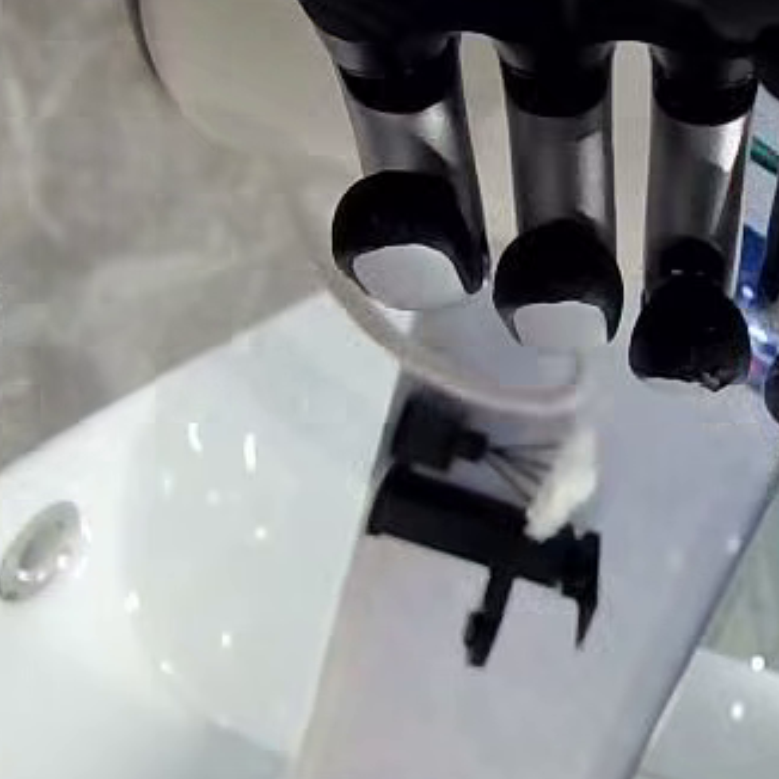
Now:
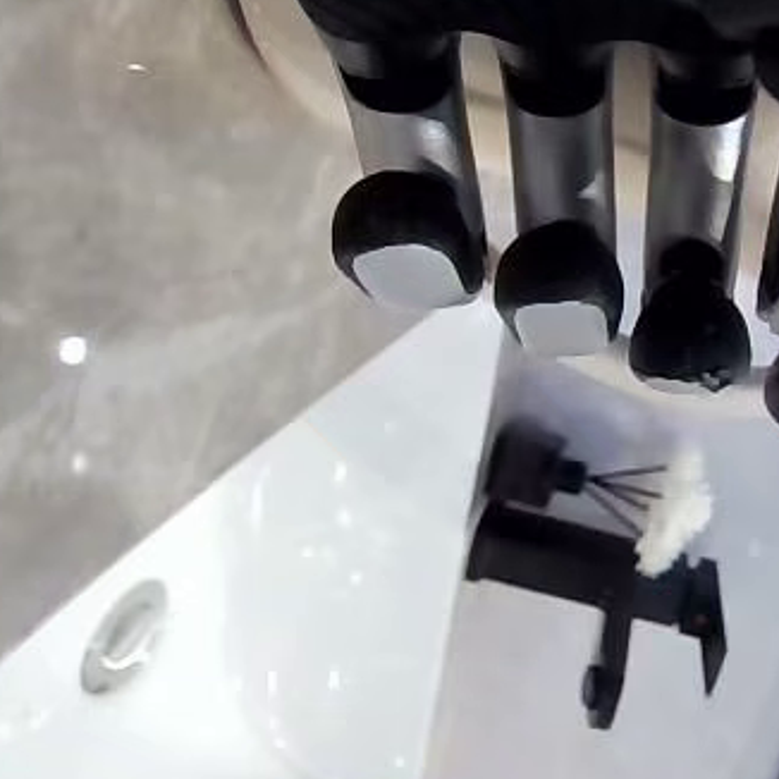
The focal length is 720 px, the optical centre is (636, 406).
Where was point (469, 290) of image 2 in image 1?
on the gripper
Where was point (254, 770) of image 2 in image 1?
[145, 697]
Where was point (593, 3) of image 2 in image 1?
on the gripper
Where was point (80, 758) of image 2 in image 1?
out of view
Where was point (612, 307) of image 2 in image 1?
on the gripper
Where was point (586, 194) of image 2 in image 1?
on the gripper
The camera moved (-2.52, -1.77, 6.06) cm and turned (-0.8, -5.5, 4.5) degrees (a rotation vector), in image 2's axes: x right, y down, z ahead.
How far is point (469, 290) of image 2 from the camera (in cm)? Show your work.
Same point in image 1: it moves with the camera, so can't triangulate
Estimated depth ≈ 10.6 cm
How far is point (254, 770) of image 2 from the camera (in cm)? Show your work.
Same point in image 1: (145, 697)
Lens distortion: small
Without the rotation = (145, 697) rotated by (0.8, 5.5, -4.5) degrees = (264, 702)
Disparity in y = 702 − 770 = -68 px
Pixels from centre = 702 − 406 = 296 px
Depth = (focal length × move down − pixels from centre × move ahead) ÷ disparity = (720 × (-1.77) − 296 × 6.06) ÷ (-68) = (-1274.4 − 1793.76) ÷ (-68) = -3068.16 ÷ (-68) = 45.1 cm
